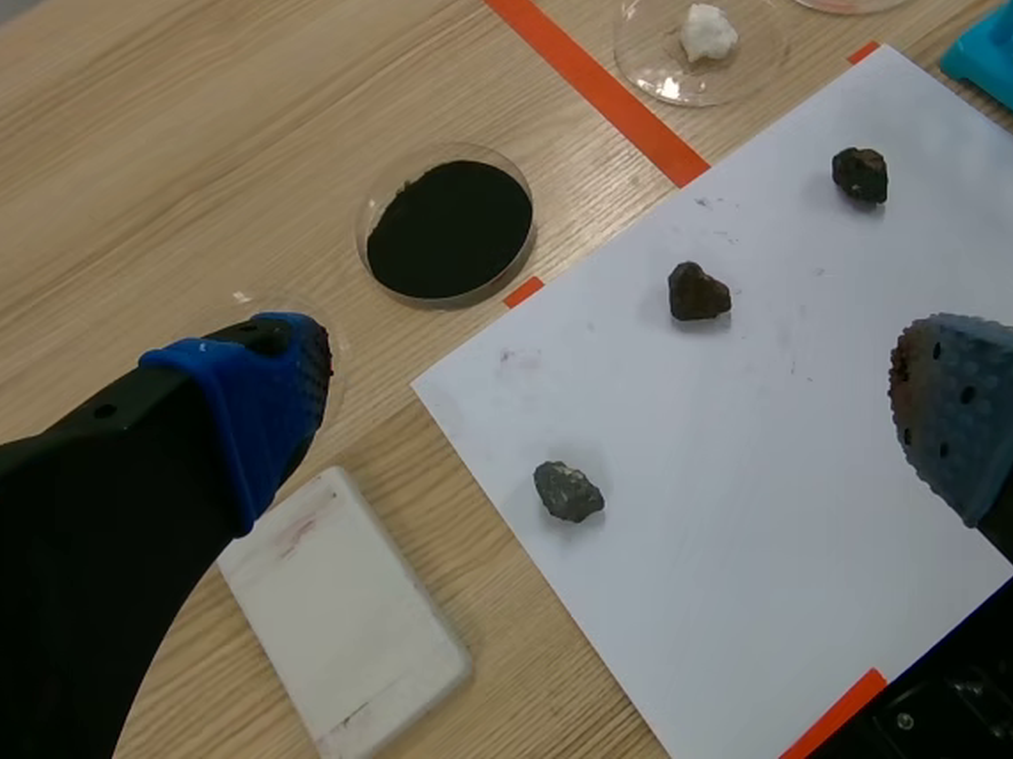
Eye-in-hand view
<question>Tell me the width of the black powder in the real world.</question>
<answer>8.0 centimeters</answer>
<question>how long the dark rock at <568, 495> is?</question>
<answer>2.7 centimeters</answer>
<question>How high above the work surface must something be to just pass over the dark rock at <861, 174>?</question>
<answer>2.0 centimeters</answer>
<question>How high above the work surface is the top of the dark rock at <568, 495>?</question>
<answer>1.9 centimeters</answer>
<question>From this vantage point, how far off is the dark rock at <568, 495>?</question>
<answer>27.0 centimeters</answer>
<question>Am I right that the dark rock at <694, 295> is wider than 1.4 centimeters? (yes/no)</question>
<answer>Yes</answer>
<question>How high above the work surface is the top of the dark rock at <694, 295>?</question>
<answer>2.0 centimeters</answer>
